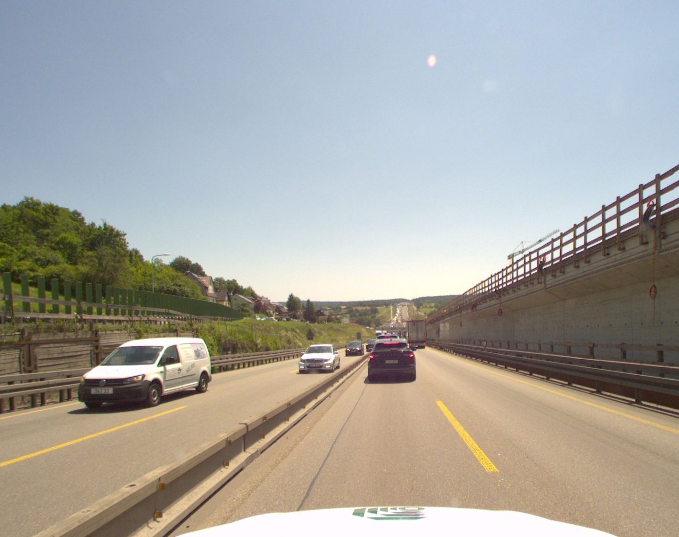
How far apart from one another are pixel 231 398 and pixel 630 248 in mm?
13704

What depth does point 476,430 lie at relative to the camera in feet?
22.2

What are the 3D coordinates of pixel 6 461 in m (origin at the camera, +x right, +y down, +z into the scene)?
(-4.54, 2.64, 6.23)

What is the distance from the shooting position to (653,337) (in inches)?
559

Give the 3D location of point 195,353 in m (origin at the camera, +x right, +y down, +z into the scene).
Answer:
(-4.54, 2.73, 14.44)

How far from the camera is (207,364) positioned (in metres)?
15.1

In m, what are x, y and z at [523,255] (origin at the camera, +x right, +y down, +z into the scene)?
(11.01, -0.75, 25.72)

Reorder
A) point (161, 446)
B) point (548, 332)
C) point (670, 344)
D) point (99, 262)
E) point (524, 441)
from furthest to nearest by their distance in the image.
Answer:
1. point (99, 262)
2. point (548, 332)
3. point (670, 344)
4. point (161, 446)
5. point (524, 441)

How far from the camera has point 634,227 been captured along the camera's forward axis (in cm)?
1418

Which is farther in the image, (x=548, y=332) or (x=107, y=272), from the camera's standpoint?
(x=107, y=272)

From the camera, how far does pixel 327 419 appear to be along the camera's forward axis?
8.39m

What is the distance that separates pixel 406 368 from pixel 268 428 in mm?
9240

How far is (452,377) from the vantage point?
16.6m

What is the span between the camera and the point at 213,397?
12919 mm

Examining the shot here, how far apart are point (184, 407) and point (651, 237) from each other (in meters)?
14.3

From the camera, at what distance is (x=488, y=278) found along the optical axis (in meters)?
35.6

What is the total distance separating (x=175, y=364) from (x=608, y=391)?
1265 cm

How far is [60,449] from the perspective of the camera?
22.5 feet

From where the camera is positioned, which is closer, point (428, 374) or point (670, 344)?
point (670, 344)

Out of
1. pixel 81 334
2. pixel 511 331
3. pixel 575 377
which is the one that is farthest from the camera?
pixel 511 331

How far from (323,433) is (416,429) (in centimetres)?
157

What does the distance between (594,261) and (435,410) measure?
11.9 metres

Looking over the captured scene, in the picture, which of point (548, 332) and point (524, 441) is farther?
point (548, 332)
